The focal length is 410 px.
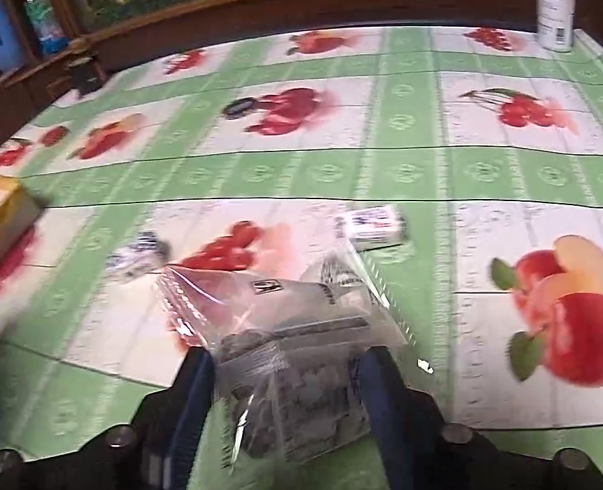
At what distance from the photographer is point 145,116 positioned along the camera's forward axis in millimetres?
427

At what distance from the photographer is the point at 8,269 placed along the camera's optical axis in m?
0.275

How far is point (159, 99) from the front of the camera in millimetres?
454

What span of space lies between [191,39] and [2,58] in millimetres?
896

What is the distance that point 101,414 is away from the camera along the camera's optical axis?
173mm

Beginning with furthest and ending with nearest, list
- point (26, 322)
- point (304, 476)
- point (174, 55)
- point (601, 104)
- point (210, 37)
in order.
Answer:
1. point (210, 37)
2. point (174, 55)
3. point (601, 104)
4. point (26, 322)
5. point (304, 476)

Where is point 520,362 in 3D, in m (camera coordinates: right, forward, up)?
(0.095, 0.155, -0.050)

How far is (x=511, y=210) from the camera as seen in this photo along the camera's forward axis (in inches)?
8.60

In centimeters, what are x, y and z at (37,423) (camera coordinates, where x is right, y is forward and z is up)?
(-14.0, 17.2, -9.5)

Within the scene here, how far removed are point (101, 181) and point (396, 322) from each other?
28.8 cm

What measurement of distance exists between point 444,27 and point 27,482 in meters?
0.570

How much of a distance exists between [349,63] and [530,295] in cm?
33.0

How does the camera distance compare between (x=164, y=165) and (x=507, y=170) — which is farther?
(x=164, y=165)

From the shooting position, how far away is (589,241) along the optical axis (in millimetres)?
191

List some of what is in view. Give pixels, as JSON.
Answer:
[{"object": "clear plastic packet", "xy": [275, 319]}]

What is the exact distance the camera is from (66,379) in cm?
19.1

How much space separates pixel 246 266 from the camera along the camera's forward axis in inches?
8.93

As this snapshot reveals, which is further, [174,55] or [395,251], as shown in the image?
[174,55]
